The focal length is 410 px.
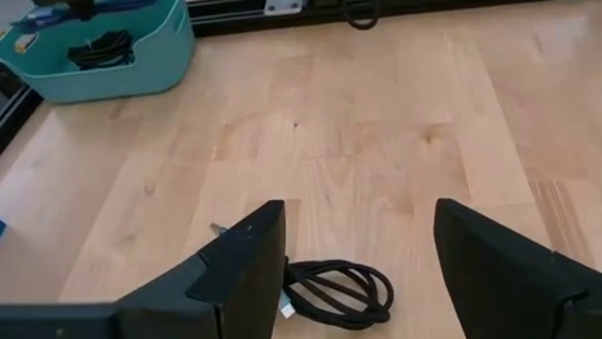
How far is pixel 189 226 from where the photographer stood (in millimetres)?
358

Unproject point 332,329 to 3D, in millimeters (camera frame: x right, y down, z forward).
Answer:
(21, 106, 278)

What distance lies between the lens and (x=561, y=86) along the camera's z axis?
1.248 ft

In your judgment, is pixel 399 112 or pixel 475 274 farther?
pixel 399 112

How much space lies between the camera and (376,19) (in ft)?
1.66

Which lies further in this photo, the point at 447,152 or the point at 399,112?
the point at 399,112

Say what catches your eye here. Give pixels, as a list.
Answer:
- cable [341,293]

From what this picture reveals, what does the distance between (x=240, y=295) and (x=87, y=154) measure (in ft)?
1.42

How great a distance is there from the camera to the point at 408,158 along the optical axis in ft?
1.18

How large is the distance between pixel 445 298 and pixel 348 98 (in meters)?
0.23

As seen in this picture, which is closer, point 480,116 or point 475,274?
point 475,274

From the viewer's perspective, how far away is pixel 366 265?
28.8 cm

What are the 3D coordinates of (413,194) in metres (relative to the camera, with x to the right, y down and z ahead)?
(0.093, 0.020, 0.335)

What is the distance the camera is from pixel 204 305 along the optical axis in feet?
0.20

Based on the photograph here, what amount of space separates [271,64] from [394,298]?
0.31 m

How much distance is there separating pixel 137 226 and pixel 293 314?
16.6 cm

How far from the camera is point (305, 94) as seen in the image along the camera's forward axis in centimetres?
44.3

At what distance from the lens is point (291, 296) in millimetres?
273
